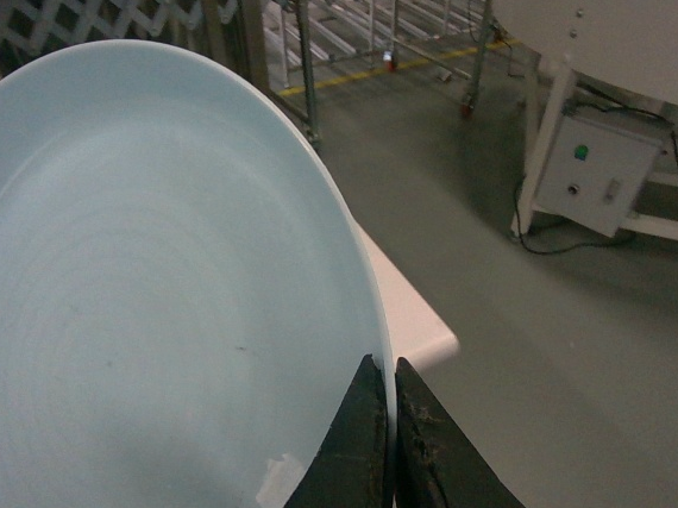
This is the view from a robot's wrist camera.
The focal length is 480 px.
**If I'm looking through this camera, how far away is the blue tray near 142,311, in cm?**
About 13.3 cm.

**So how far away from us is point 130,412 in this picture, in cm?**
The depth is 13.0 cm.

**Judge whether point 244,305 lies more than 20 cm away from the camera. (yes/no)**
No.

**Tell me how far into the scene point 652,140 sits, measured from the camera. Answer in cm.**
I'd say 125.8 cm.

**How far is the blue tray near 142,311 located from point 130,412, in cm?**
Estimated: 2.8 cm.

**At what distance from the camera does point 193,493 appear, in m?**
Depth: 0.120 m.

